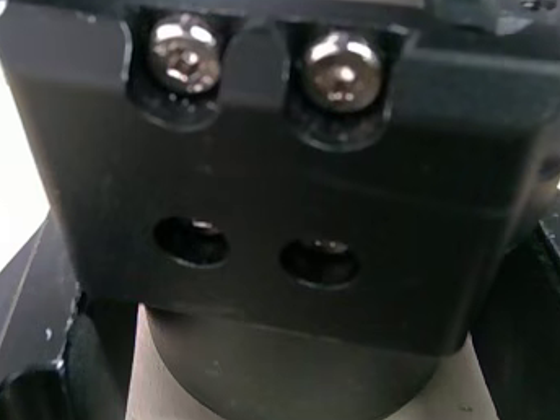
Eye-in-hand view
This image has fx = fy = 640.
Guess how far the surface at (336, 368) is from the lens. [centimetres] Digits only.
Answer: 7.3
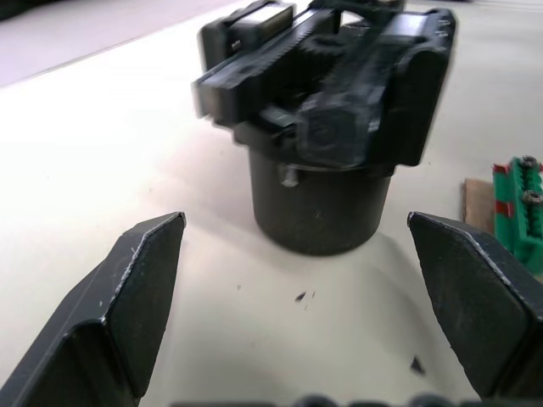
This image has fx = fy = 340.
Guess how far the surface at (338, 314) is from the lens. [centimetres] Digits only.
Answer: 9.7
